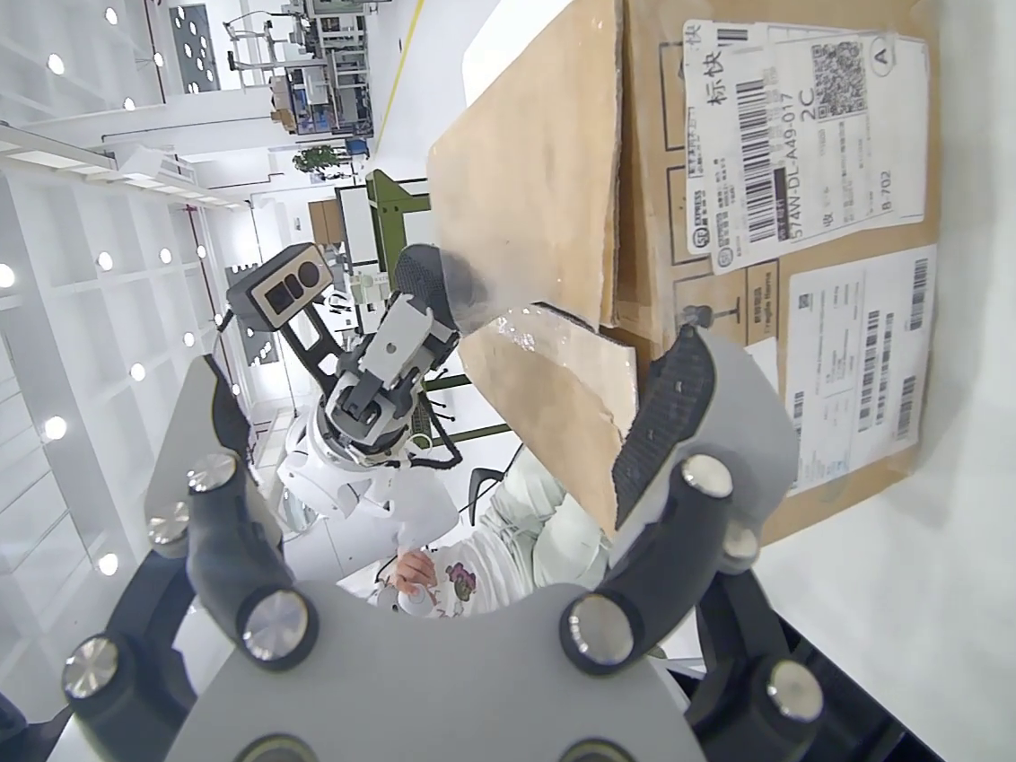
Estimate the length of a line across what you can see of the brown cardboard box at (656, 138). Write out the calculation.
Real size ≈ 13.4 cm
Edge pixels: (549, 25), (789, 277)
Apparent size = √((789 - 549)² + (277 - 25)²) = 348 px
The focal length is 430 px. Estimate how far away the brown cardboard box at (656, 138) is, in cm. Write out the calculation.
Depth = focal length × real size / apparent size = 430 × 13.4 / 348 = 16.6 cm
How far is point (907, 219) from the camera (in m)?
0.164
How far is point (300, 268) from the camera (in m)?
0.285
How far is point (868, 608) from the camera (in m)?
0.236
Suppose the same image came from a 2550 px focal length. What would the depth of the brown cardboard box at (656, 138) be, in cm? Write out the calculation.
Depth = focal length × real size / apparent size = 2550 × 13.4 / 348 = 98.2 cm
